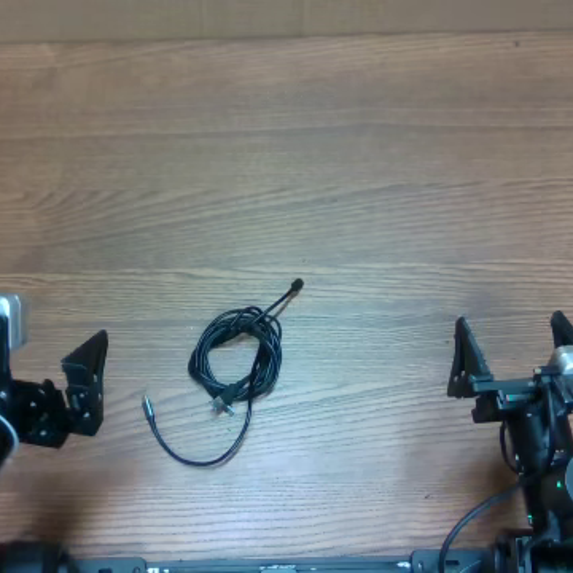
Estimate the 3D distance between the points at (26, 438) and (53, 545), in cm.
18.8
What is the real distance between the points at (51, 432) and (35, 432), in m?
0.015
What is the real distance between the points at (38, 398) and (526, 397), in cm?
44.0
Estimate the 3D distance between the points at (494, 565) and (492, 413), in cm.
14.8
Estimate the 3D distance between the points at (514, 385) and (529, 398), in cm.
1.7
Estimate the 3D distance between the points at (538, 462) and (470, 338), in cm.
13.0
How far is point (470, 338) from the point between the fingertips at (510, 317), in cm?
6.1
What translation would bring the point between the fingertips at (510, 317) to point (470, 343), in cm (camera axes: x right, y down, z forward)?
-5.1, 2.4, -3.3
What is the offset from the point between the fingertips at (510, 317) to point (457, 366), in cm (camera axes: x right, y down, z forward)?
-5.6, 5.0, -0.8
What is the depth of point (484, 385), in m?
0.682
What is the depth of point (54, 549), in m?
0.697
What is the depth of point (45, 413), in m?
0.543
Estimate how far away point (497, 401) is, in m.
0.678
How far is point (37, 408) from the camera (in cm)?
54.3
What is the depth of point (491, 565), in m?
0.710
